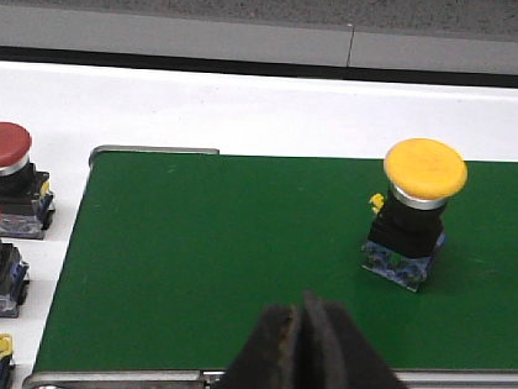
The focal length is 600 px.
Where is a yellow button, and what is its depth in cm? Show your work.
Position in the image: (427, 169)
Opposite edges: (385, 169), (465, 169)
Apparent span = 465 − 385 = 80 px
Physical span ≈ 3.6 cm
Depth = focal length × physical span / apparent span = 600 × 3.6 / 80 = 27.0 cm
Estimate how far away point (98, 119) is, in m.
0.50
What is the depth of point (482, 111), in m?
0.55
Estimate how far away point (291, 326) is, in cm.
10.5
